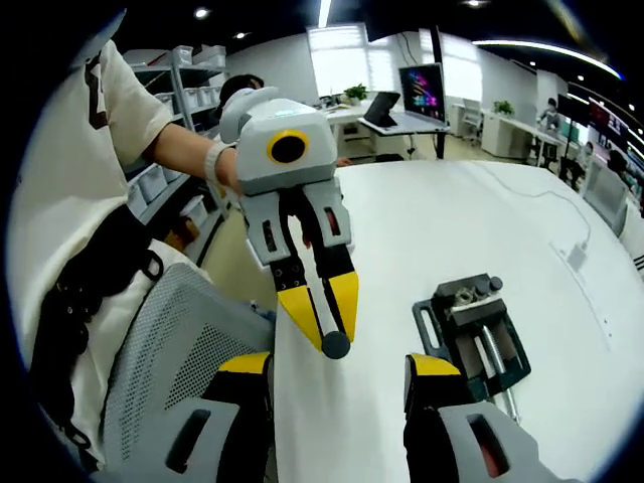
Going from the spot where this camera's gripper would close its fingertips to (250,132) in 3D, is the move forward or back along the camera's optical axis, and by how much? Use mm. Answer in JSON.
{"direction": "back", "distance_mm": 24}

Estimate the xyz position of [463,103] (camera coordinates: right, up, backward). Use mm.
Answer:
(2629, 3061, -2852)

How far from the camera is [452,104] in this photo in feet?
9.628

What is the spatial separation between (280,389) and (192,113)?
7.546 feet

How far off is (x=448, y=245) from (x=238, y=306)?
0.344 meters

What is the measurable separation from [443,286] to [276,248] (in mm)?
198

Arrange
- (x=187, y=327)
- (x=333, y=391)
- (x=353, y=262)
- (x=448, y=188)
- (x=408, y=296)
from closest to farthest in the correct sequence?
(x=187, y=327), (x=333, y=391), (x=408, y=296), (x=353, y=262), (x=448, y=188)

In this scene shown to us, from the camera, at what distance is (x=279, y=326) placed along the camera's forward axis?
27.5 centimetres

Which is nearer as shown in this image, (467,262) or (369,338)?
(369,338)

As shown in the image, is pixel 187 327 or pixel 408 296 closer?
pixel 187 327

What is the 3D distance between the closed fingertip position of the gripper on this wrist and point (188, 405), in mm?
95

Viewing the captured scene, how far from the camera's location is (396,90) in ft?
10.264

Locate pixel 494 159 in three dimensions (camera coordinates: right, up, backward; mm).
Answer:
(2688, 1593, -2513)

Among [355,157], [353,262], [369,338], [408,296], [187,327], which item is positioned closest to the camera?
[187,327]

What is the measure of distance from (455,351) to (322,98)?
4.412 m

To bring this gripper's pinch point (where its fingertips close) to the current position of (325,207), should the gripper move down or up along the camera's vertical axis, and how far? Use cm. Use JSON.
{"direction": "up", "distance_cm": 9.7}

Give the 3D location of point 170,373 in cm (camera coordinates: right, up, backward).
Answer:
(-16.3, -12.0, -14.4)

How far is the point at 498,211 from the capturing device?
1.275ft

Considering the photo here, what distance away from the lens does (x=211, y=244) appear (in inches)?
68.41

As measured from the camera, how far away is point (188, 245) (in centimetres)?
153.0

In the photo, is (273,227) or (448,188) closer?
(273,227)

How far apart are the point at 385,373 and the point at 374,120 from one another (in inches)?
31.38

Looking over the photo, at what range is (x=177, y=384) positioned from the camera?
0.145m

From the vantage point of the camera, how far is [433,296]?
10.06 inches

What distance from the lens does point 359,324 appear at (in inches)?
10.33

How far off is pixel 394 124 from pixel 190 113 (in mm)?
1918

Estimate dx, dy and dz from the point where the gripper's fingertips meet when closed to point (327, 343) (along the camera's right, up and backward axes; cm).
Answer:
(-0.7, 0.6, -0.1)
